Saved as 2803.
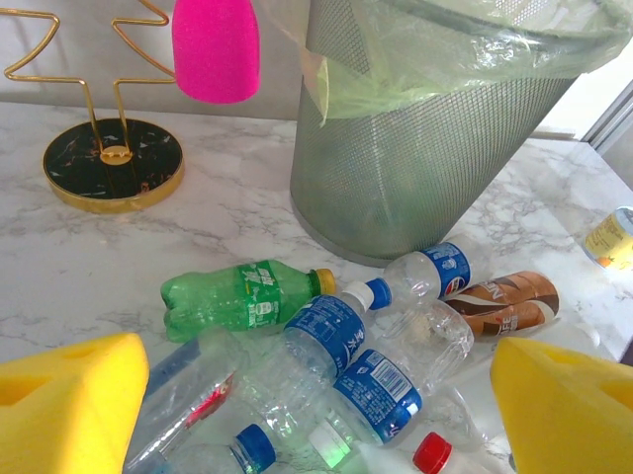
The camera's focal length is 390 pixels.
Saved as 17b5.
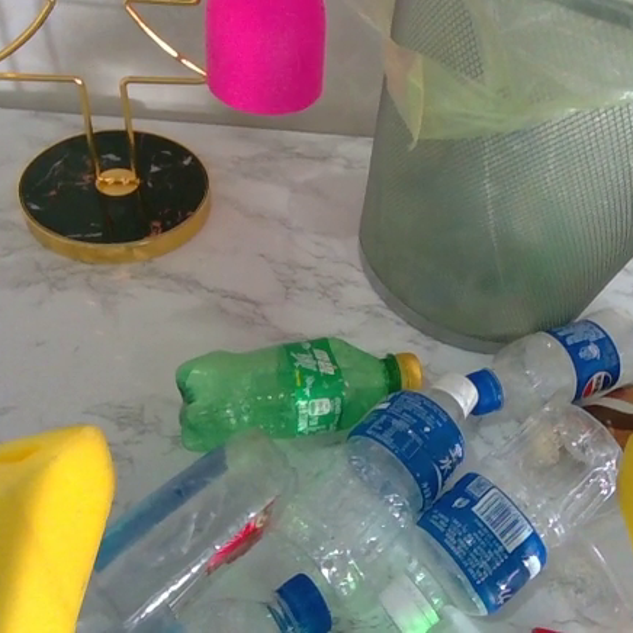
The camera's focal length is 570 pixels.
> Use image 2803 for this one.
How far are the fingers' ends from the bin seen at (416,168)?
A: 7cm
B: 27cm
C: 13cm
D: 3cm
B
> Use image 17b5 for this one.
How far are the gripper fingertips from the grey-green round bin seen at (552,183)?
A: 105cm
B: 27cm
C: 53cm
B
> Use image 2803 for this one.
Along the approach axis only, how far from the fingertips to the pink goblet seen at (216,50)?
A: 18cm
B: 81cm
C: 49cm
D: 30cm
D
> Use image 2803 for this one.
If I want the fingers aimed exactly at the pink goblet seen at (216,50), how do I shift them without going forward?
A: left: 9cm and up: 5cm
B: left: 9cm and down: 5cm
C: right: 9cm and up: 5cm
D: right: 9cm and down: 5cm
A
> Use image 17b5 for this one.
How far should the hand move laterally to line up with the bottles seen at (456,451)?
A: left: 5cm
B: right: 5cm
B
